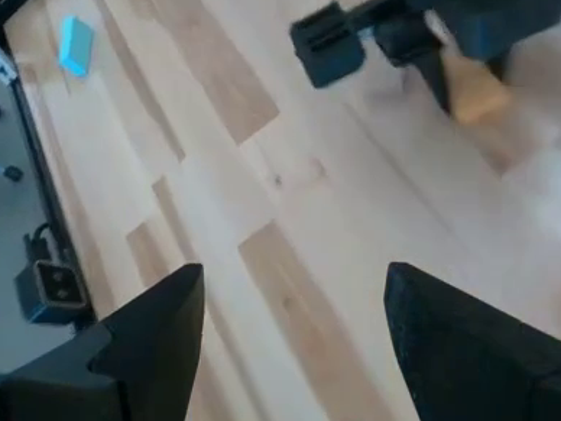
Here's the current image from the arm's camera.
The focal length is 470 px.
Depth estimate for the point at (28,353), please.

roughly 155.6cm

Tell me how far it is between the point at (28,353) and the point at (456,408).

roughly 179.0cm

the camera and the point at (456,408) less than 5cm apart? Reply YES or NO.

NO

